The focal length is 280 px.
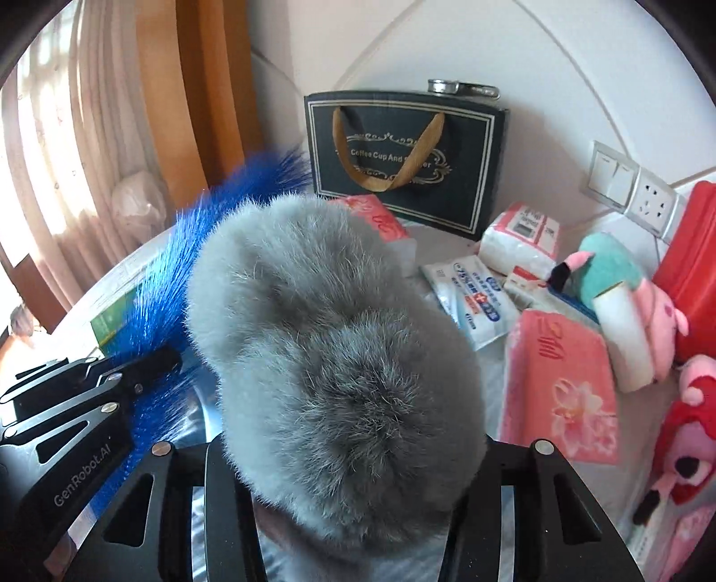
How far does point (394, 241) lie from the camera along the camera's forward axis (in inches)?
9.43

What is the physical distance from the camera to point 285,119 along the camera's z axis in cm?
47.6

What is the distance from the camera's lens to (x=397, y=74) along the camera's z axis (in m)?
0.313

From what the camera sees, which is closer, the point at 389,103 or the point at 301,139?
the point at 389,103

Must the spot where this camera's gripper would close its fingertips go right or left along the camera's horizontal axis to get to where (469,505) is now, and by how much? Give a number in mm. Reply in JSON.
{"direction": "right", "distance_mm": 27}

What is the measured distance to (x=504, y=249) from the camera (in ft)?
0.833

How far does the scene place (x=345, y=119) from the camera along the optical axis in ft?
0.999

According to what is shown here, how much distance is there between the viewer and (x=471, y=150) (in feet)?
0.825

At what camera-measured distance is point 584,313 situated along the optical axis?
0.674ft

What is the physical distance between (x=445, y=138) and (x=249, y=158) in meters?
0.412

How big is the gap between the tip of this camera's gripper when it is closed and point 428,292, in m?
0.159

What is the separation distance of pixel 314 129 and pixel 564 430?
0.434 metres

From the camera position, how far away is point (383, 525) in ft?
0.153

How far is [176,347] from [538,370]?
0.210 m

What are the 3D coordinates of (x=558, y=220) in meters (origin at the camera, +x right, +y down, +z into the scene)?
(0.310, -0.130, 0.316)

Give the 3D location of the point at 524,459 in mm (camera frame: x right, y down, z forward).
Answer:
(56, 50, 67)

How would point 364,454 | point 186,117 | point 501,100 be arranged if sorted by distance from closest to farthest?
point 364,454
point 501,100
point 186,117

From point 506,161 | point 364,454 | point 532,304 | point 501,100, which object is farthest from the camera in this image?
point 506,161

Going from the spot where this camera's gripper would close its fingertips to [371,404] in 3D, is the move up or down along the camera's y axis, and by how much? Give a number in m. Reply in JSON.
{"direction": "up", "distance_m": 0.017}

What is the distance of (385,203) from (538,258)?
0.216 meters

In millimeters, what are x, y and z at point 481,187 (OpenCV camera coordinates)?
(150, -138, 277)

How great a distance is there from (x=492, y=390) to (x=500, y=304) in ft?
0.273

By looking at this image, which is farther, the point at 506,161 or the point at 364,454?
the point at 506,161

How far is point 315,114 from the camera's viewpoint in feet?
1.041

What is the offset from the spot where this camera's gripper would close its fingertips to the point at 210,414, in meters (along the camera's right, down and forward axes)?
(-0.109, 0.046, 0.050)

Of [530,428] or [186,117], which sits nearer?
[530,428]

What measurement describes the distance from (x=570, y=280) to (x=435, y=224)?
188 mm
